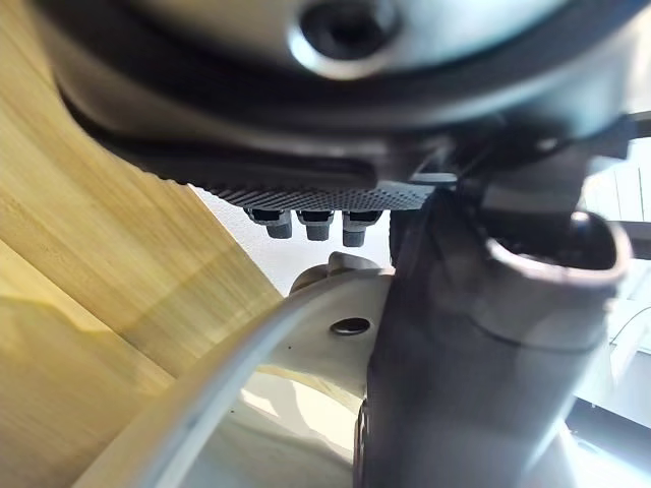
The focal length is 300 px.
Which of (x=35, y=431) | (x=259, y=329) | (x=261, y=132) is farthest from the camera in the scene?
(x=35, y=431)

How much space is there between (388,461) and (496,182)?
63 mm

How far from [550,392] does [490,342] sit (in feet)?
0.046

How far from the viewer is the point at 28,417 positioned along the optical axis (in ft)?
0.496

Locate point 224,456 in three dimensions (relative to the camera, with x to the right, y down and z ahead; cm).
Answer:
(-5.6, 9.7, 14.9)

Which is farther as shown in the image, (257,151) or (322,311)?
(322,311)

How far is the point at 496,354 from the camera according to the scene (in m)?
0.052

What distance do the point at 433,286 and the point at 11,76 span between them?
19.3 cm

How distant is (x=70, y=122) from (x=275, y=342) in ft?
0.499

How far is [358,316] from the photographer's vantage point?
0.086 metres

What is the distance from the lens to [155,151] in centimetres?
5.8

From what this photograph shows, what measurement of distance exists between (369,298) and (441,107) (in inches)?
1.90

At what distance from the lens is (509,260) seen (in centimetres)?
4.8

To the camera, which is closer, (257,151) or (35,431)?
(257,151)

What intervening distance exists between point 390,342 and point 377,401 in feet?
0.050

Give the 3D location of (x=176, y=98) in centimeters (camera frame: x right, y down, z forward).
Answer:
(-2.6, -2.6, 4.9)

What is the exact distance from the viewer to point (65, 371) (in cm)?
15.9

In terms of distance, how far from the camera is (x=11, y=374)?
14.5 cm

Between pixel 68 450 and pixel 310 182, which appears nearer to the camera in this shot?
pixel 310 182

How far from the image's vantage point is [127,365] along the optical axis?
0.179m

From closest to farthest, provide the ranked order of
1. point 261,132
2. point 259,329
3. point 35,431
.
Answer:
point 261,132, point 259,329, point 35,431

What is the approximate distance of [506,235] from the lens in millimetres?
53

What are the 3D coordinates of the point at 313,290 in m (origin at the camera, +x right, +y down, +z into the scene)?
(-0.007, 0.008, 0.085)
